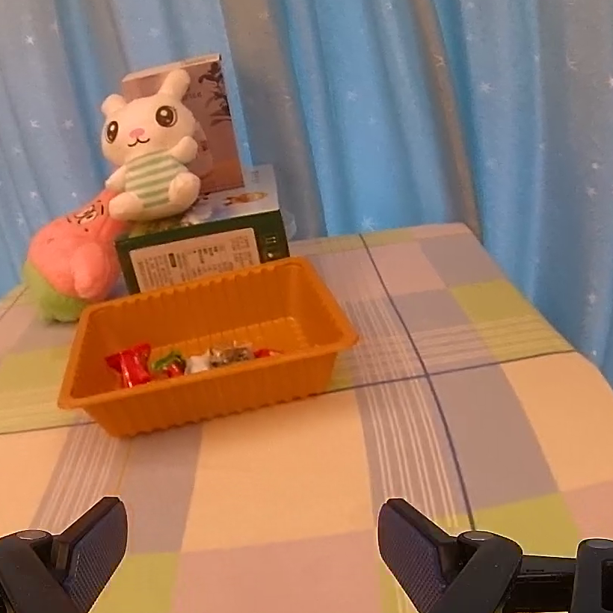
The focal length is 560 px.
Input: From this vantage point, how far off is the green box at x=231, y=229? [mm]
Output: 646
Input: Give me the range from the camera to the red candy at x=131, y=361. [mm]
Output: 590
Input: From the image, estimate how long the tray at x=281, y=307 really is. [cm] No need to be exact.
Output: 28
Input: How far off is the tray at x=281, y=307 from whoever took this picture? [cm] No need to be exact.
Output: 67
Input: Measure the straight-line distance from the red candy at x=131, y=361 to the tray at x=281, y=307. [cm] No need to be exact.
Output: 19
